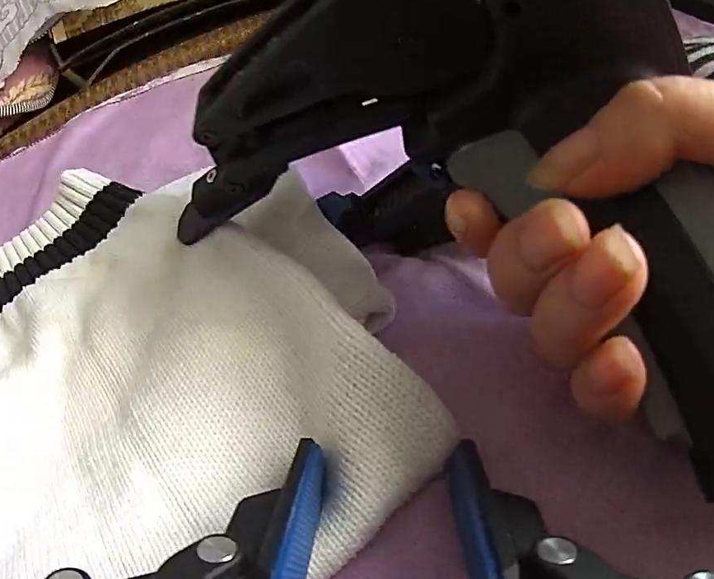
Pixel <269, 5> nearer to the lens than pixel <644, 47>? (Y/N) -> N
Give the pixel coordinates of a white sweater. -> <79, 417>
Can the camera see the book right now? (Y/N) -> N
